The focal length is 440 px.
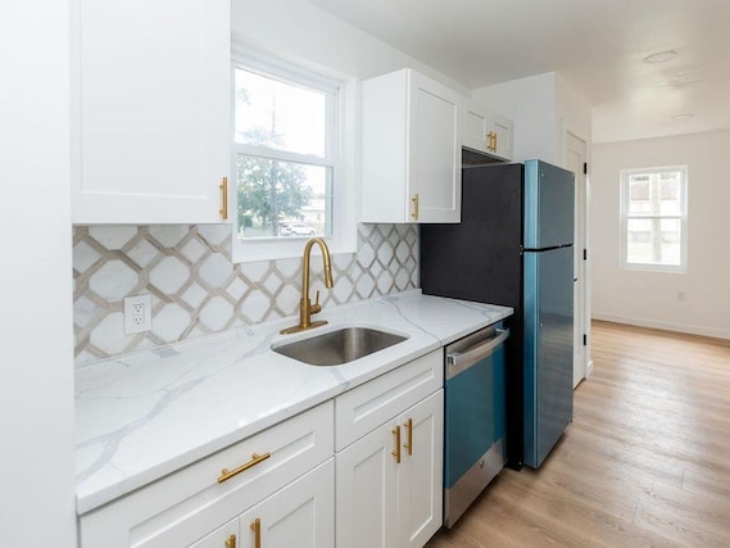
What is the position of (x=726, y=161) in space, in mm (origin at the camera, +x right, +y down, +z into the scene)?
(3976, -1239, 4766)

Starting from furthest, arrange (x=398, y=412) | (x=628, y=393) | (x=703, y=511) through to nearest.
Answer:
1. (x=628, y=393)
2. (x=703, y=511)
3. (x=398, y=412)

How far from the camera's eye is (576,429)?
9.34 feet

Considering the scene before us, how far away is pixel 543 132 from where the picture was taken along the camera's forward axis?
2972 mm

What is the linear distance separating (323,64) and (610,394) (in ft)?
10.2

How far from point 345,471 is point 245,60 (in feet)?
5.31

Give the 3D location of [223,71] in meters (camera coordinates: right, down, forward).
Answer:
(-0.41, -0.59, 1.30)

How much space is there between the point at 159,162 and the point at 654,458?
9.42 feet

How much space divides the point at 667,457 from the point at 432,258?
5.75ft

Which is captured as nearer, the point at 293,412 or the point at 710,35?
the point at 293,412

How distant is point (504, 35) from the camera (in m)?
2.37

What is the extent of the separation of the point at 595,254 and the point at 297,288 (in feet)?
16.7

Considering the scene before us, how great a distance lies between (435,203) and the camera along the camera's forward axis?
2.26 meters

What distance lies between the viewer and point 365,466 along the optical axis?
1.41 m

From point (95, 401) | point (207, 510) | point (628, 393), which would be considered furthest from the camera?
point (628, 393)

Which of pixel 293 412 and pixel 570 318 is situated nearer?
pixel 293 412

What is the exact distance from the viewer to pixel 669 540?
6.01 ft

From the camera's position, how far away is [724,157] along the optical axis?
4778 millimetres

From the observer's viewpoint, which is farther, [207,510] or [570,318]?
[570,318]

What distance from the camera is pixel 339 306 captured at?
2.25m

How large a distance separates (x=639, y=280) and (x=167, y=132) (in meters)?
5.87

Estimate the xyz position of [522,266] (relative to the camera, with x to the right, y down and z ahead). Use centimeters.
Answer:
(81, -4, 224)

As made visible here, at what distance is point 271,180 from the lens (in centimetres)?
200
